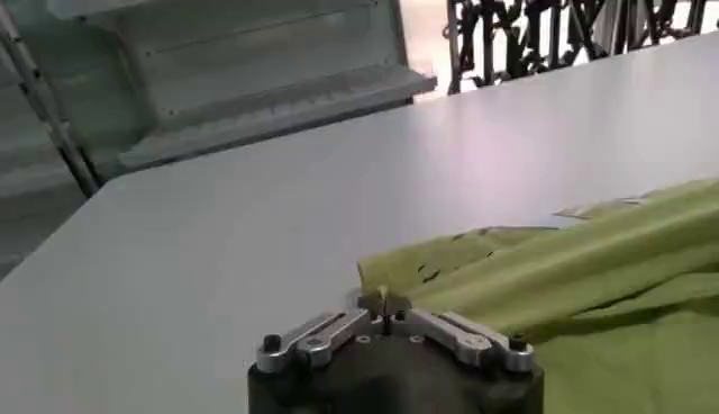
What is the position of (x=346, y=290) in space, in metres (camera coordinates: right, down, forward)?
(-0.010, 0.055, 0.260)

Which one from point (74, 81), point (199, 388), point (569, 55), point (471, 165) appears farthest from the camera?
point (569, 55)

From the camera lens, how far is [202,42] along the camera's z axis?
121.2 centimetres

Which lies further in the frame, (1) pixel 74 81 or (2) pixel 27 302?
(1) pixel 74 81

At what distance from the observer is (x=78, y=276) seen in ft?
1.14

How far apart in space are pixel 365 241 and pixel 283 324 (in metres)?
0.10

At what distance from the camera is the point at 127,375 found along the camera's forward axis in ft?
0.75

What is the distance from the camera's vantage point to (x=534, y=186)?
331 millimetres

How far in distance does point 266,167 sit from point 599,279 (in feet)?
1.34

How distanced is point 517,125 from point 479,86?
0.92 m

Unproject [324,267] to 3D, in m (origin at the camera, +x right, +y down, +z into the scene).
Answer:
(-0.028, 0.043, 0.288)

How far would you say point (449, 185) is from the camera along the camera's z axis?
1.190 feet

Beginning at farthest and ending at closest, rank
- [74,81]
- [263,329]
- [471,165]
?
[74,81] → [471,165] → [263,329]

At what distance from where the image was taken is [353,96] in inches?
41.72

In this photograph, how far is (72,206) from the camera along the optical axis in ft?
4.39

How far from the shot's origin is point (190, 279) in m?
0.31

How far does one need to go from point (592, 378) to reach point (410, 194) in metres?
0.22

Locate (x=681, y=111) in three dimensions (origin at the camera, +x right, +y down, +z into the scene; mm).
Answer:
(354, -110, 406)

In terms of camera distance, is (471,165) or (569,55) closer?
(471,165)

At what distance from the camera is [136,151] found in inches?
40.06

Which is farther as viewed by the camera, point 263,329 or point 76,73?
point 76,73

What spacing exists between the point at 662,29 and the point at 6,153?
2.25 m

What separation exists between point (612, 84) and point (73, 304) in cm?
69.3
